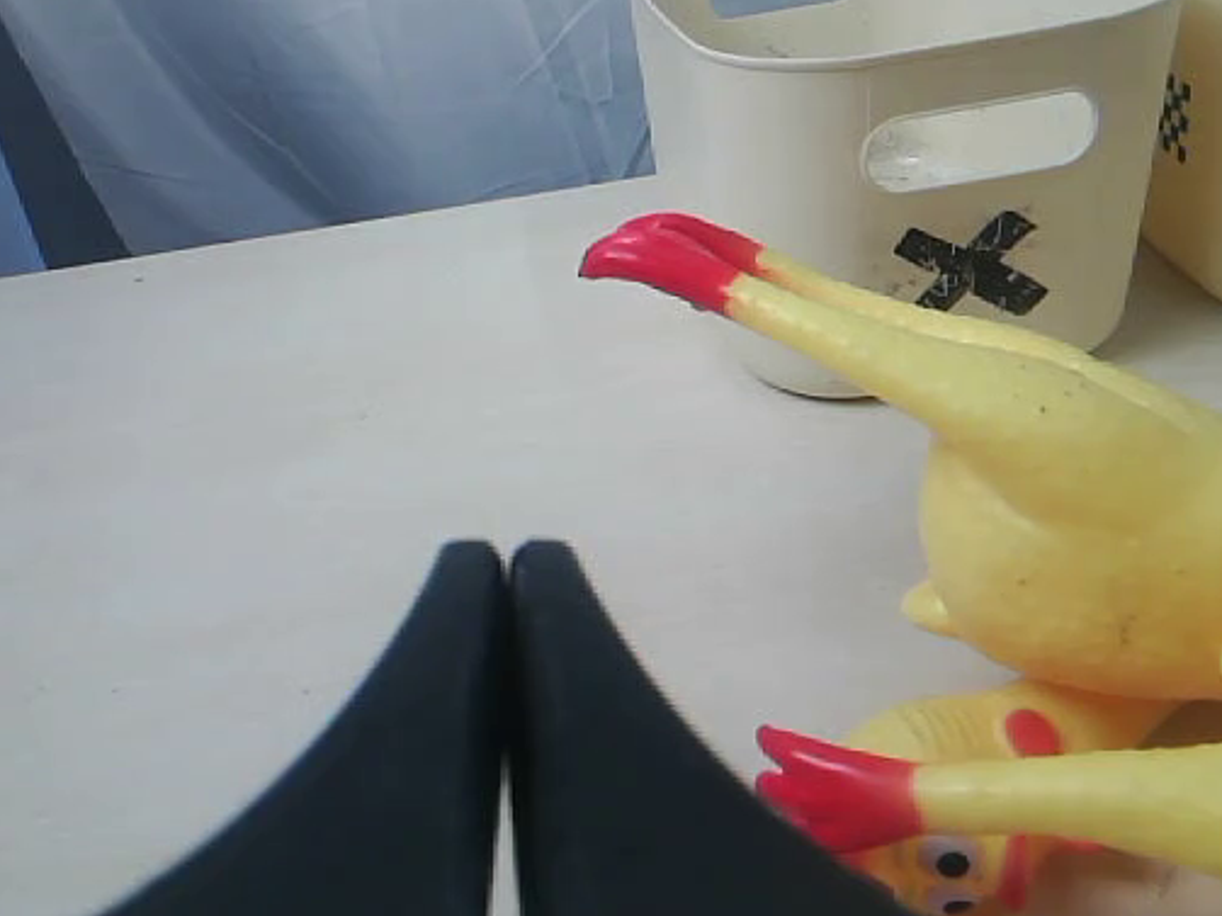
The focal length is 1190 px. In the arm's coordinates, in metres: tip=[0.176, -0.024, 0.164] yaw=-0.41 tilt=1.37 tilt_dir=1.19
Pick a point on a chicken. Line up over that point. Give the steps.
Chicken: at (1096, 506)
Spot straight below the gripper: below the image
Error right in the image ≈ 0.119 m
Error up in the image ≈ 0.116 m
Image right, in the arm's axes = (cos(yaw), sin(yaw)) = (cos(-0.41), sin(-0.41)) = (0.917, -0.399)
Image up, in the arm's axes = (-sin(yaw), cos(yaw)) = (0.399, 0.917)
Move = error right * image right + error up * image up = 0.119 * (0.917, -0.399) + 0.116 * (0.399, 0.917) = (0.155, 0.059) m
Target = tip + move = (0.176, -0.024) + (0.155, 0.059) = (0.331, 0.035) m
Distance to move = sqrt(0.155^2 + 0.059^2) = 0.166 m
Lined up to begin with (within 0.02 m)? 0.166 >= 0.02, so no
